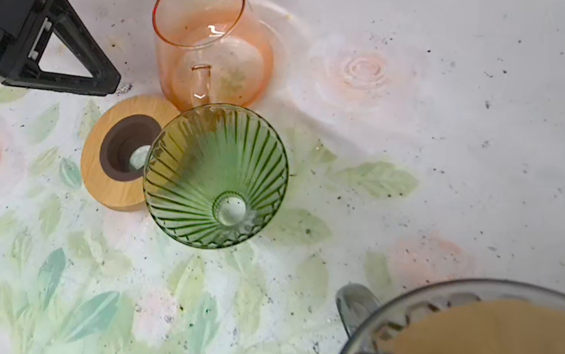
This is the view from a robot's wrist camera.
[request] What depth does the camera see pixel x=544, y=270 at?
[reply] about 0.356 metres
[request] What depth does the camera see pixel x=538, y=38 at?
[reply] about 0.420 metres
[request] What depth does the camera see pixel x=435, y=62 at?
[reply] about 0.418 metres
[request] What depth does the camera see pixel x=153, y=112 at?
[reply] about 0.385 metres
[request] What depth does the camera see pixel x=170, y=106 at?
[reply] about 0.385 metres
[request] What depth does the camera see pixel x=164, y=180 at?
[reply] about 0.321 metres
